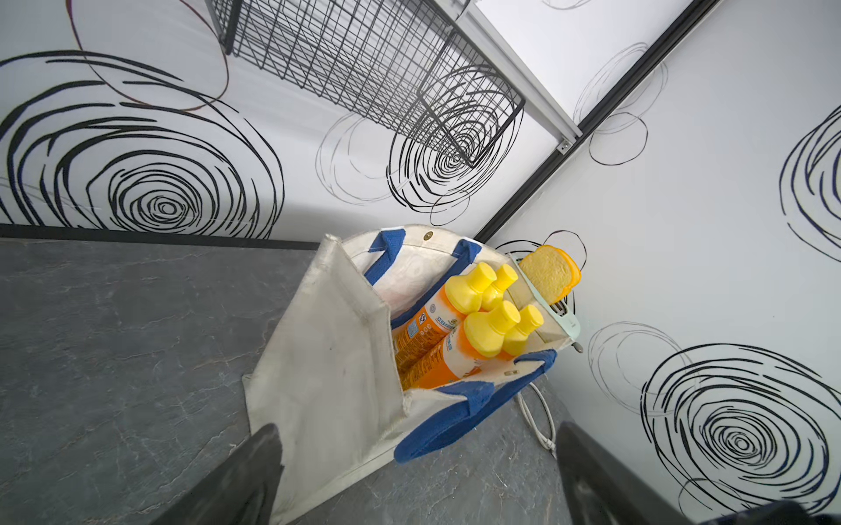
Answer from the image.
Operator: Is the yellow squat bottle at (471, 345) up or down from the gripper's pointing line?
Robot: It's down.
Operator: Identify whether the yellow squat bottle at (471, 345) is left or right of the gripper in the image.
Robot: Going by the photo, right.
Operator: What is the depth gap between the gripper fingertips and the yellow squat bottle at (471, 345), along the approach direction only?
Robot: 20.6 cm along the approach axis.
